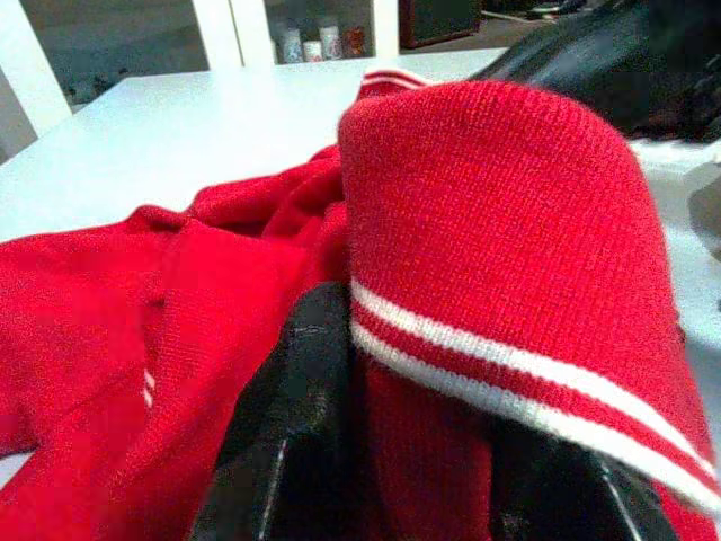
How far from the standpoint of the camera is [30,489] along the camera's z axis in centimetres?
12.4

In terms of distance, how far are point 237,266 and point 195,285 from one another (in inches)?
0.57

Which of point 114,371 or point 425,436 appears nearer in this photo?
point 425,436

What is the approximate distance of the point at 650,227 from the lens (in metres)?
0.06

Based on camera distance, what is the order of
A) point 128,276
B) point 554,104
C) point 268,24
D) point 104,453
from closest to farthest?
1. point 554,104
2. point 104,453
3. point 128,276
4. point 268,24

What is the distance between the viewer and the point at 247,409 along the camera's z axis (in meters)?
0.06

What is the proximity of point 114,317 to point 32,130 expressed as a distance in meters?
0.78

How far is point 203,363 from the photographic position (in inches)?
4.19

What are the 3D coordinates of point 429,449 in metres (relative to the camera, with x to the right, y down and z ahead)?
(0.009, 0.025, 0.064)

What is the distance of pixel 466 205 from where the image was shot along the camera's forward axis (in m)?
0.06

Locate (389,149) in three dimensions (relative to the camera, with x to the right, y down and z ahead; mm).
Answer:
(4, -18, 67)

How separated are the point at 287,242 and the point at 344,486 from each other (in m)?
0.11

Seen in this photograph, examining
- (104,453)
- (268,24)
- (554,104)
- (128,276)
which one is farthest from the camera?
(268,24)

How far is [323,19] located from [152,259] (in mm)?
885

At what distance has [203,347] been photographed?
0.11 m

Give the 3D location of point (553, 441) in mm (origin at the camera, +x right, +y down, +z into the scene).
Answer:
(22, 20, 53)

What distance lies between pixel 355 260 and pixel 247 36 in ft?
2.97

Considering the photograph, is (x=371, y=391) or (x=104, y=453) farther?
(x=104, y=453)

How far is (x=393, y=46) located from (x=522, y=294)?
1.01 meters

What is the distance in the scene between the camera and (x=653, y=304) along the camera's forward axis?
60 mm

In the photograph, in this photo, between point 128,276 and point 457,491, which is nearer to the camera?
point 457,491

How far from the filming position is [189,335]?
4.42 inches

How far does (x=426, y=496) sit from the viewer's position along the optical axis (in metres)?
0.07
